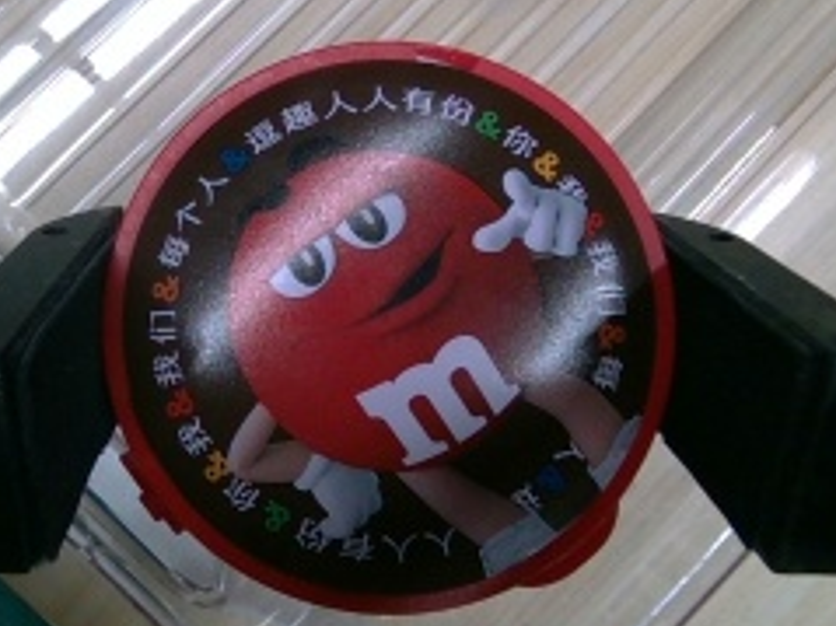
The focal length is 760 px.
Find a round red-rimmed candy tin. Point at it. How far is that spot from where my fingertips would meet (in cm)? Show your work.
Where the fingertips would meet: pixel (396, 276), depth ≈ 11.2 cm
Round red-rimmed candy tin: pixel (386, 340), depth ≈ 8.6 cm
Forward = object depth − fingertip depth = 8.6 − 11.2 = -2.6 cm
Right of the fingertips ≈ -0.3 cm
Down from the fingertips ≈ 0.7 cm
Straight-line distance = √(forward² + right² + down²) = √((-2.6)² + (-0.3)² + 0.7²) = 2.7 cm
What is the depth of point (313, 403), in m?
0.09
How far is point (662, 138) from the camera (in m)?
0.18
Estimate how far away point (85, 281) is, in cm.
8.6
